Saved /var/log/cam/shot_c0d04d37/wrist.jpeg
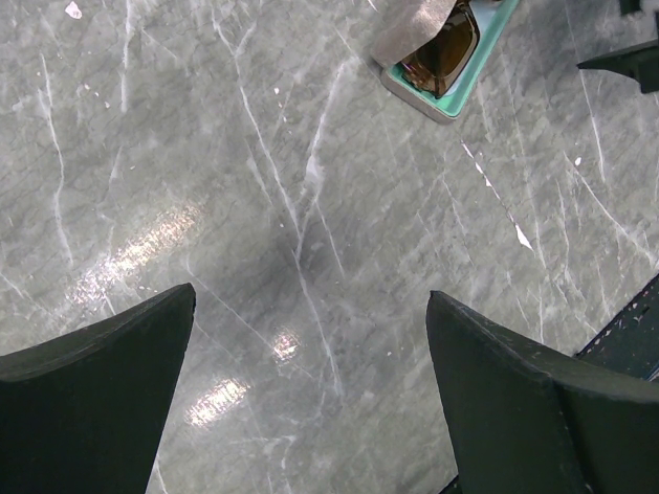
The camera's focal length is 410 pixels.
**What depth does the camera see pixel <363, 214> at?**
0.306 metres

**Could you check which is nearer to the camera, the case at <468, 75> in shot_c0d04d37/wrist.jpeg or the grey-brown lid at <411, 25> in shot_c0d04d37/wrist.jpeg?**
the grey-brown lid

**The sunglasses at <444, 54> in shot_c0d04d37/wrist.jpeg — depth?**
0.301 metres

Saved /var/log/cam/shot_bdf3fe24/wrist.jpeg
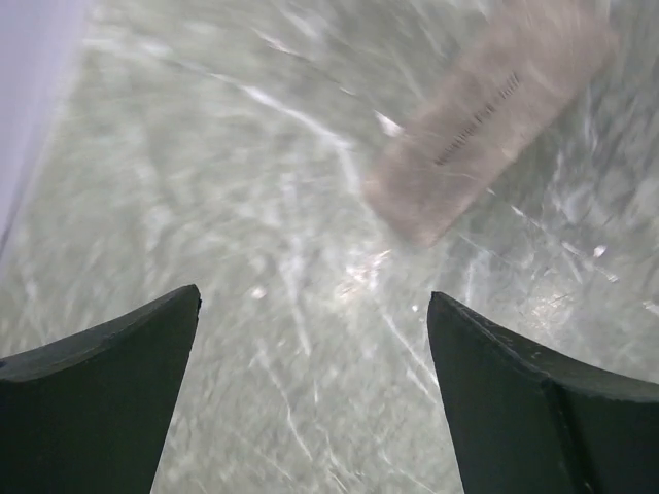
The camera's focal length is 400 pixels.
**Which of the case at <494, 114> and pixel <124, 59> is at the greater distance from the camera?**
pixel <124, 59>

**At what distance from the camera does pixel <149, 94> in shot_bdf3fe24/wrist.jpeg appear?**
0.356 metres

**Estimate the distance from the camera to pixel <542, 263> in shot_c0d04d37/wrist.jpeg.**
0.346 metres

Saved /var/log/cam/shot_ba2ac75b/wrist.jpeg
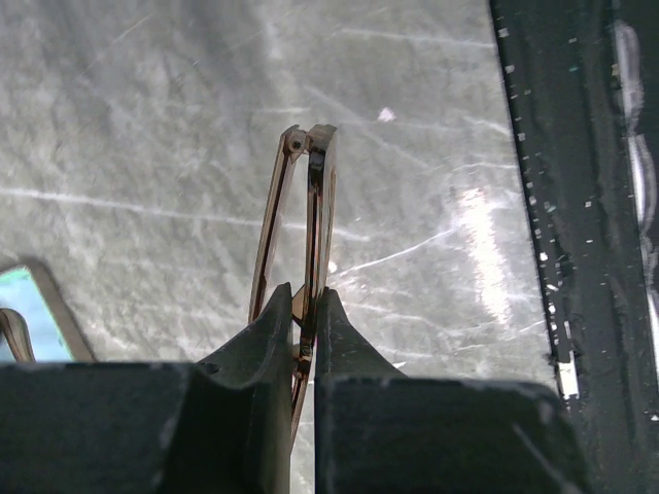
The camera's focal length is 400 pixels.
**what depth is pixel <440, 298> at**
0.281 metres

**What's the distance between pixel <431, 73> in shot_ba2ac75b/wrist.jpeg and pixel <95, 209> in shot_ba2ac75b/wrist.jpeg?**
0.249 metres

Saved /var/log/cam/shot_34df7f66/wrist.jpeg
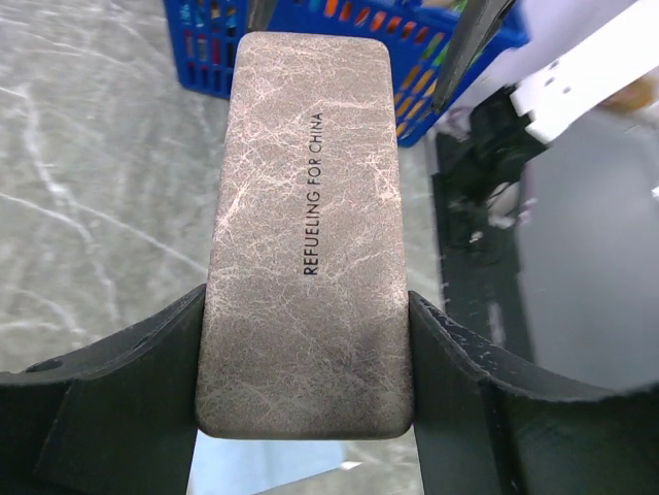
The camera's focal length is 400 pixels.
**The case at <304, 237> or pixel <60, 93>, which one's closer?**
the case at <304, 237>

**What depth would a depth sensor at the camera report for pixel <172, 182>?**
0.448 metres

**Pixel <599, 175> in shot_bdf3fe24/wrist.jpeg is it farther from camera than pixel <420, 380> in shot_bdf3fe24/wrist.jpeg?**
nope

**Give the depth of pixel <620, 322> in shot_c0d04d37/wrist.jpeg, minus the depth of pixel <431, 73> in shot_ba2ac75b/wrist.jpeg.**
0.118 metres

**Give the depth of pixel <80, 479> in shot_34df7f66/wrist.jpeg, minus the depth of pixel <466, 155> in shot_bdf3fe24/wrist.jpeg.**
-0.178 metres

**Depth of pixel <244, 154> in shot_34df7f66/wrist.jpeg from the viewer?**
0.146 metres

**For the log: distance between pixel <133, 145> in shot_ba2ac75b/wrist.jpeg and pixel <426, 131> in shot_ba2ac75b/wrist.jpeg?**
0.198 metres

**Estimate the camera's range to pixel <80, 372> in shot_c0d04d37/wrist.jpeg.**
0.081 metres

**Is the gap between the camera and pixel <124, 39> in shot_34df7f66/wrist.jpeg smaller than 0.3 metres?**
nope

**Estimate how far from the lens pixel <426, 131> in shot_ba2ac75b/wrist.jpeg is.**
0.256 metres

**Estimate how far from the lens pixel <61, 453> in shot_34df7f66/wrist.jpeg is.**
0.061 metres

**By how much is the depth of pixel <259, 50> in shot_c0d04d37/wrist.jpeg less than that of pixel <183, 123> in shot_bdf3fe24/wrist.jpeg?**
0.062 metres

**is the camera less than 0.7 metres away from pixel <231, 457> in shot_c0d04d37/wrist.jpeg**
yep

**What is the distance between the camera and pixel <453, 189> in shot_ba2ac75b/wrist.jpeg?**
0.263 metres

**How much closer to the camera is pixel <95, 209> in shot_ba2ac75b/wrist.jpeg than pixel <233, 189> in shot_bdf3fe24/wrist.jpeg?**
0.054 metres

